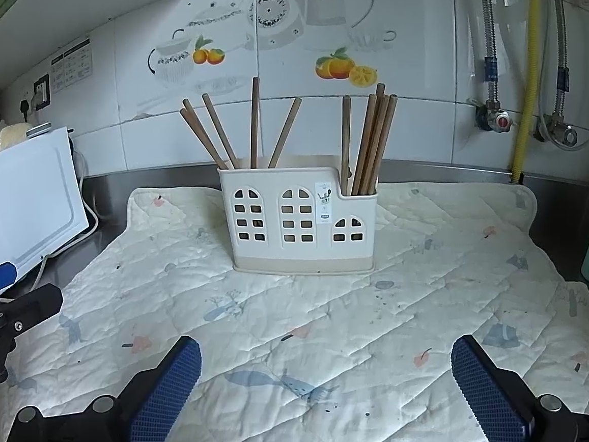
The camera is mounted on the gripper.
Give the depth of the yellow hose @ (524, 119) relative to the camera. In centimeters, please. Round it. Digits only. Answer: 42
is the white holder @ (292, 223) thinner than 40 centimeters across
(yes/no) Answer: Yes
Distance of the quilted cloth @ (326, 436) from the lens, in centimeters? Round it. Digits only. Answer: 21
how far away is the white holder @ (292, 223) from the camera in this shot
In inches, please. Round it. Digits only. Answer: 15
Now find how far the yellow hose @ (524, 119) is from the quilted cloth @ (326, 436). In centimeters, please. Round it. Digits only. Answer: 54
